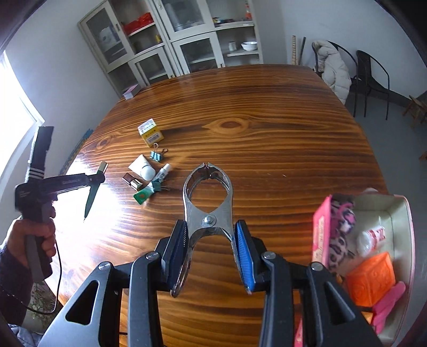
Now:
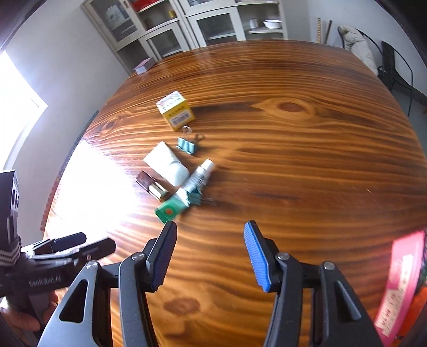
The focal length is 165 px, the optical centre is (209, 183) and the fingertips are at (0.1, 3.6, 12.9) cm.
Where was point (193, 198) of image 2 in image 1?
[156, 186]
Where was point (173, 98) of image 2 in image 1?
[148, 124]
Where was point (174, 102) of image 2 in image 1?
[149, 126]
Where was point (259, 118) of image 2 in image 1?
[205, 135]
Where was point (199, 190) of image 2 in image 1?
[160, 181]
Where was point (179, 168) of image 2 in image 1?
[149, 169]
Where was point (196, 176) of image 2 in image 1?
[159, 174]
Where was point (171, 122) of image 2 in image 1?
[147, 141]
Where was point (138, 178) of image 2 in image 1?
[124, 177]
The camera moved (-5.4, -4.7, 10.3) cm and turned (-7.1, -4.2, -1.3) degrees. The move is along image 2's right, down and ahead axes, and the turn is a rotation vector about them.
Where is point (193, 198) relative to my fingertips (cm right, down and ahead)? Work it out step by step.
Same point in image 1: (156, 186)
Lens distortion: small
Corrected for the turn = (156, 186) rotated by (7.1, 4.2, 1.3) degrees = (169, 165)
Disparity in y = 165 - 198 = -33 px
Pixels from centre = 165 - 183 = -18 px
Depth = (focal length × move down - pixels from centre × move ahead) / disparity = (165 × (-4.7) - (-18) × 10.3) / (-33) = (-775.5 - (-185.4)) / (-33) = -590.1 / (-33) = 17.9 cm
Right of the camera = (x - centre x) × depth / focal length = (193 - 209) × 17.9 / 165 = -1.7 cm
Down from the camera = (y - centre y) × depth / focal length = (198 - 183) × 17.9 / 165 = 1.6 cm
From the fingertips = (right, down, depth) - fingertips = (-1.7, 1.6, 17.9) - (0.1, 3.6, 12.9) = (-1.8, -2.0, 5.0) cm
Would closing now pinch that exact spot? no
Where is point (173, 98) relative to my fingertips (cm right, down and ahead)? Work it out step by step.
Same point in image 1: (148, 124)
Lens distortion: too large to triangulate
Depth by eye ≈ 23.5 cm
Right of the camera ≈ -5.8 cm
Down from the camera ≈ -13.7 cm
From the fingertips = (right, down, depth) - fingertips = (-5.8, -13.7, 23.5) - (0.1, 3.6, 12.9) = (-5.9, -17.3, 10.6) cm
Would closing now pinch that exact spot? no
